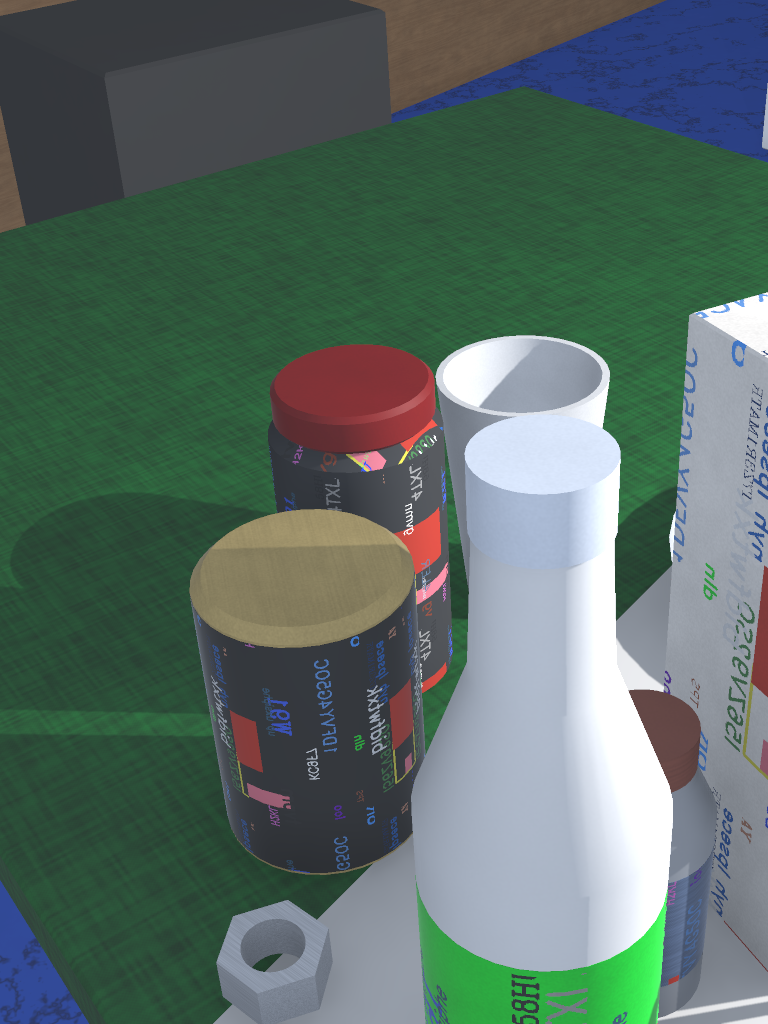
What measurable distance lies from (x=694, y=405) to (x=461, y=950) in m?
0.163

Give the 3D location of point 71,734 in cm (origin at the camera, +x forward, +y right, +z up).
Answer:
(55.1, -12.5, -8.9)

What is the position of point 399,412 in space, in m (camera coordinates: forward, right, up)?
(0.482, 0.005, 0.035)

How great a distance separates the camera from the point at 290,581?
1.447 ft

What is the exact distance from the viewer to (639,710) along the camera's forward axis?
0.391 metres

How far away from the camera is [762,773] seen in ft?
1.328

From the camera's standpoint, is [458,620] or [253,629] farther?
[458,620]

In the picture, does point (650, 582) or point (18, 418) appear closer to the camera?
point (650, 582)

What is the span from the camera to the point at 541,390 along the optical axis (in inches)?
23.28

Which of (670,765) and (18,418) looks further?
(18,418)

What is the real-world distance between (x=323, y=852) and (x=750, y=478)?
20.1 cm

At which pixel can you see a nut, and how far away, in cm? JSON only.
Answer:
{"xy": [279, 986], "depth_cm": 42.3}

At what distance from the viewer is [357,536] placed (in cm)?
46.0

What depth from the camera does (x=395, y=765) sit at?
464 millimetres

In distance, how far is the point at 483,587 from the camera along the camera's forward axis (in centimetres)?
27.3

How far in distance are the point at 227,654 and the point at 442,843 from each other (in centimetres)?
14.8

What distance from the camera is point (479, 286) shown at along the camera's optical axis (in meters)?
0.889

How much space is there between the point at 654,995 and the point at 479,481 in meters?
0.151
